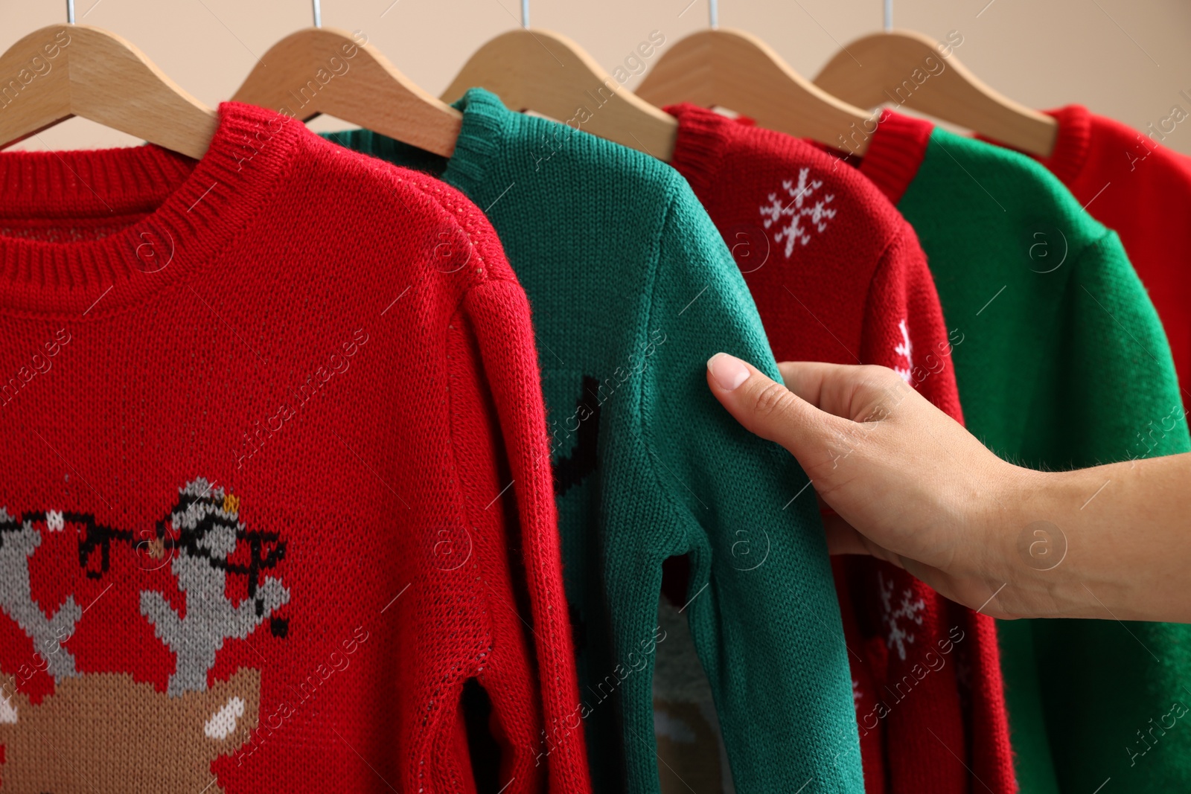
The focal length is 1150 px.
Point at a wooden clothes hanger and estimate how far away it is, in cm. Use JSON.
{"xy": [934, 91], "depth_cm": 72.7}
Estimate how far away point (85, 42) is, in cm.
51.8
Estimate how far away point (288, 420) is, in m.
0.528
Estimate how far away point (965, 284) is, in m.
0.657
